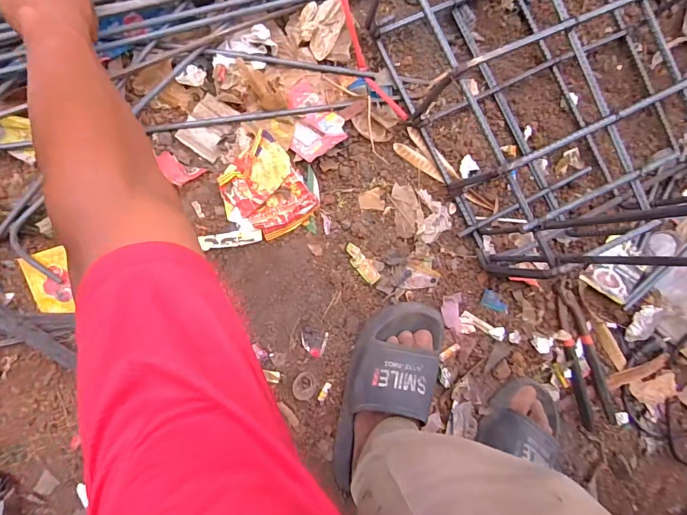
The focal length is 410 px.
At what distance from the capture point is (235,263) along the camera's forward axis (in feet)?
1.83

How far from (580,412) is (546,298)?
181mm

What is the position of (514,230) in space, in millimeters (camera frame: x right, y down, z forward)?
(255, -40, 616)

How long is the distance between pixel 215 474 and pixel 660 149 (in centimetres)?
79.8

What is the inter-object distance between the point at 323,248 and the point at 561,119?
413 millimetres

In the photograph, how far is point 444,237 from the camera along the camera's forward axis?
591mm

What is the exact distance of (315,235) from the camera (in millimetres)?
569

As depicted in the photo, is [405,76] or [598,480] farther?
[598,480]

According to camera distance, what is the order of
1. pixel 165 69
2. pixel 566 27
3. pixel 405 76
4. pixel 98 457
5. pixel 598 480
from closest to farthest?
1. pixel 98 457
2. pixel 566 27
3. pixel 165 69
4. pixel 405 76
5. pixel 598 480

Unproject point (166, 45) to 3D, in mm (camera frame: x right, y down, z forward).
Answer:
(-225, -270, 526)

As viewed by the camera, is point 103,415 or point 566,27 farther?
point 566,27

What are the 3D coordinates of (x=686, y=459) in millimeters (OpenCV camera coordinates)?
(569, 335, 687)

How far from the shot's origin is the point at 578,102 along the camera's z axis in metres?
0.62

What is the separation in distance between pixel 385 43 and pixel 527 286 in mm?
415

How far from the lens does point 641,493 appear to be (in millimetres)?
675

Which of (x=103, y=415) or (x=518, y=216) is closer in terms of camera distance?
(x=103, y=415)

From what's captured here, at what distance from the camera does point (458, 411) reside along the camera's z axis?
0.60m

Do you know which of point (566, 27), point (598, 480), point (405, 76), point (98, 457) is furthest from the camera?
point (598, 480)

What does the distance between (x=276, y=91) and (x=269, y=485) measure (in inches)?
20.43

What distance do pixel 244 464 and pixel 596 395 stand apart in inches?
25.70

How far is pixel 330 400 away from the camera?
22.89 inches

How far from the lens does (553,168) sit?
621mm

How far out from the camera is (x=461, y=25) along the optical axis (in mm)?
597
